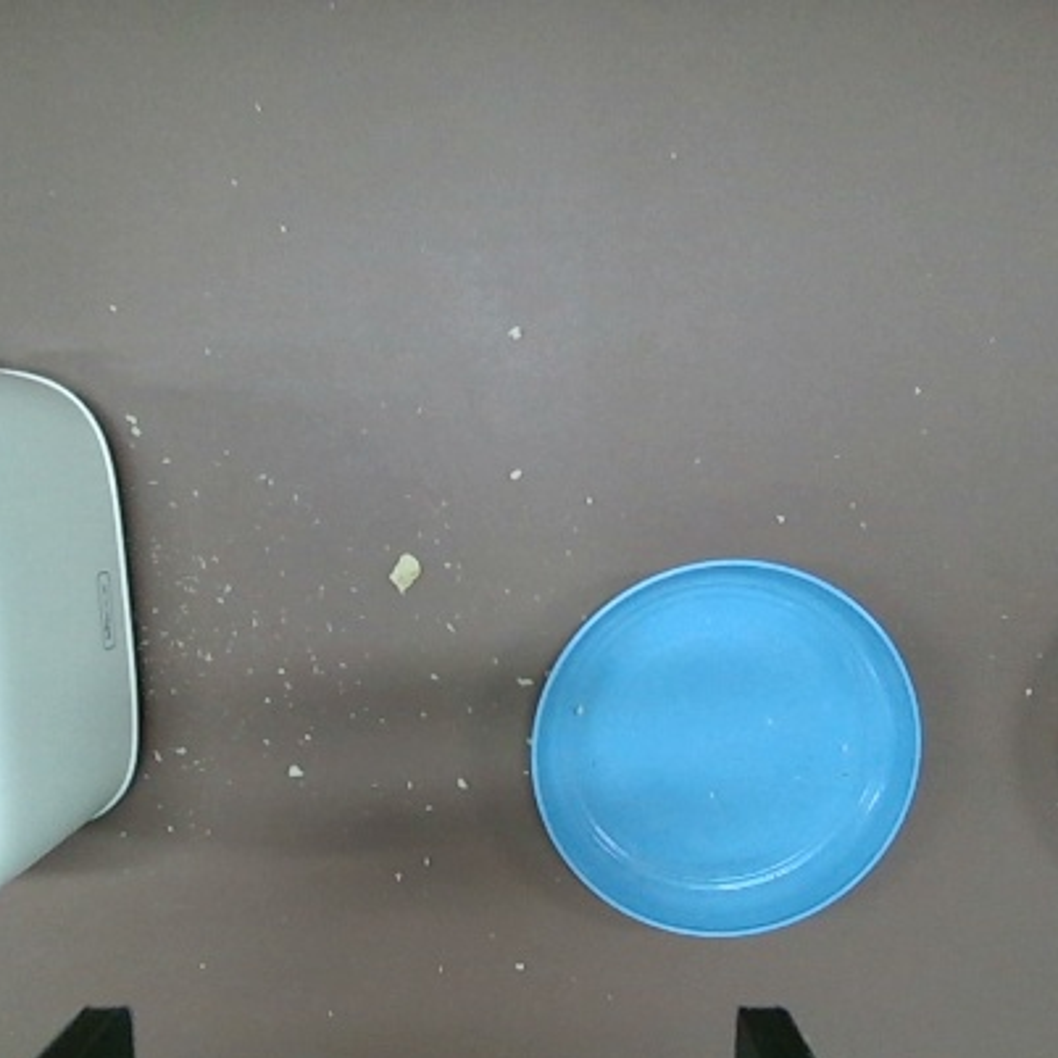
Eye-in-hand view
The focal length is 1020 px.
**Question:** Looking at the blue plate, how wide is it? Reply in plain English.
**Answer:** The blue plate has a width of 198 mm.

